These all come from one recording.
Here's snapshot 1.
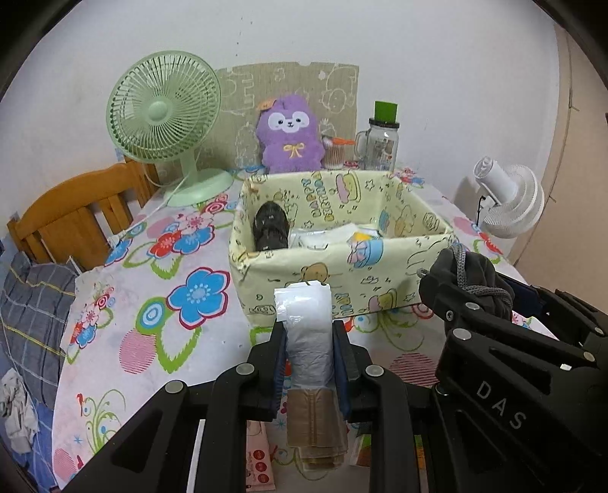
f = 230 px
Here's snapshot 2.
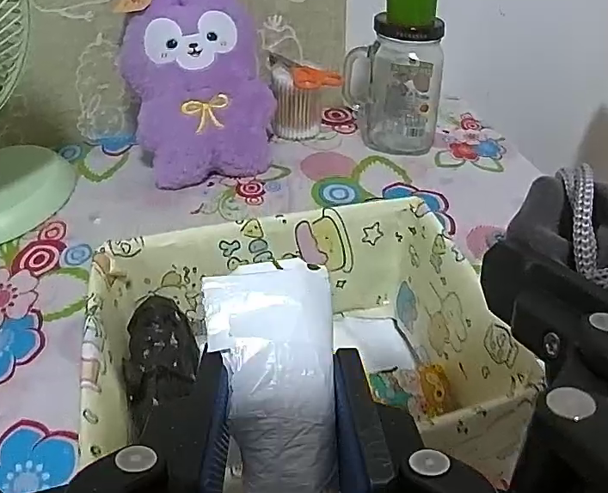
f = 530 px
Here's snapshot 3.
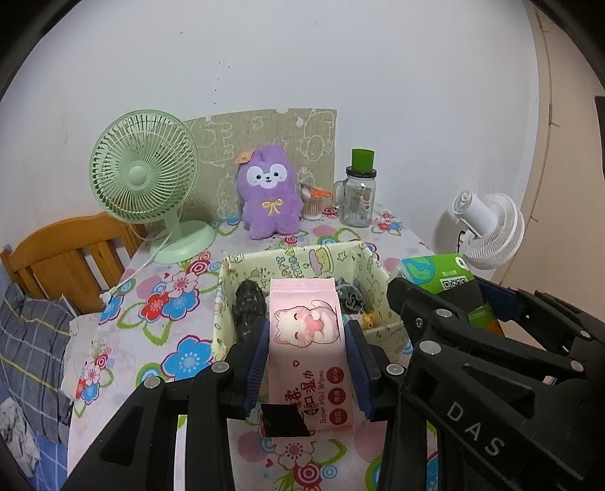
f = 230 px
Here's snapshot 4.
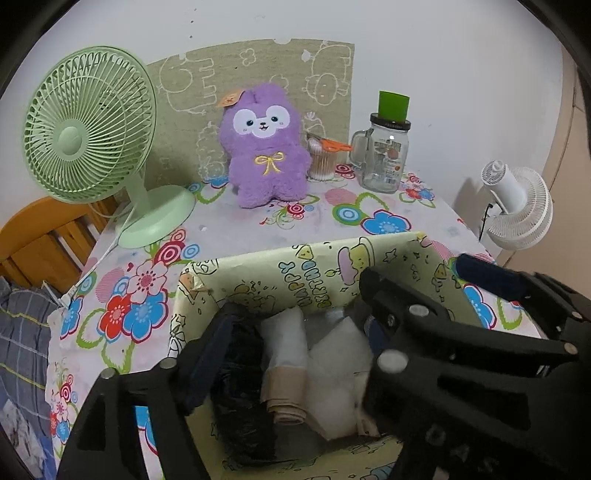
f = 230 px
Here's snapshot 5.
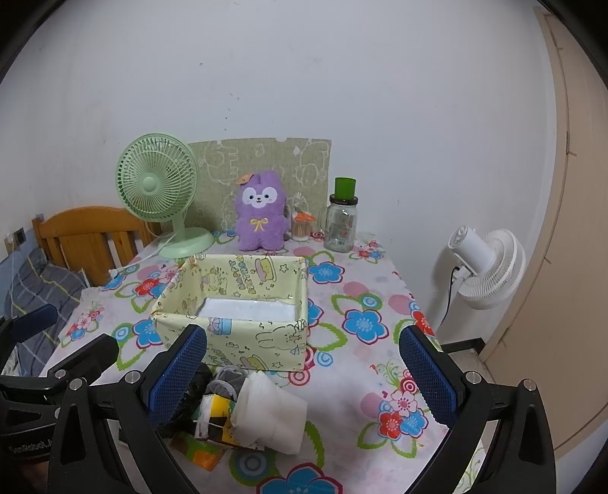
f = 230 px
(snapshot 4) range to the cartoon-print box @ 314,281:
7 in
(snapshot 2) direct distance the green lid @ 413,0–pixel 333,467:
18 in
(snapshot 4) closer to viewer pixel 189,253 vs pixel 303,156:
pixel 189,253
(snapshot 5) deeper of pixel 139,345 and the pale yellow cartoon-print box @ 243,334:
pixel 139,345
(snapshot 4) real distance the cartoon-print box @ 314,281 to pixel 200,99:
16 in
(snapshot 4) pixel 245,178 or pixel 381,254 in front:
pixel 381,254
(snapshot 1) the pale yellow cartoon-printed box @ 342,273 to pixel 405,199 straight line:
6 in
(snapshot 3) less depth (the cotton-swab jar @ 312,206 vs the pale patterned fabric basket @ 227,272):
the pale patterned fabric basket
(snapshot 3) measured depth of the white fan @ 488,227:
23 in
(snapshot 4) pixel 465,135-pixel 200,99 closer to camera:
pixel 200,99
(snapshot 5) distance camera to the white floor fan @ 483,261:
22 in
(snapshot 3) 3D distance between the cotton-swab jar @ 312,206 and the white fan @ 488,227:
23 in
